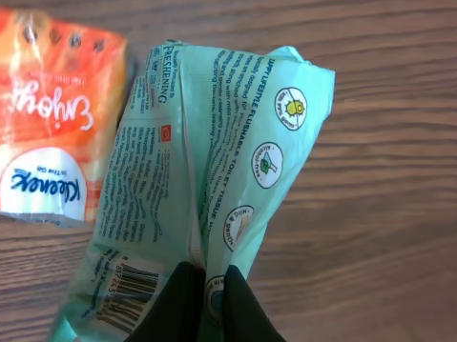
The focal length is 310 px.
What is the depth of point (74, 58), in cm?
11.3
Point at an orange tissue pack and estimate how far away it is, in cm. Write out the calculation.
Position in the image: (52, 70)
Edge pixels: (29, 220), (62, 22)
Apparent span = √((62 - 29)² + (220 - 22)²) = 201 px
Real span ≈ 7.6 cm
Depth = focal length · real span / apparent span = 310 · 7.6 / 201 = 11.7 cm
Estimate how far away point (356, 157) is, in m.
0.169
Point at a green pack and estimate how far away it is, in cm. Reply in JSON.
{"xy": [227, 111], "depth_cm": 9.3}
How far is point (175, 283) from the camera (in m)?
0.078
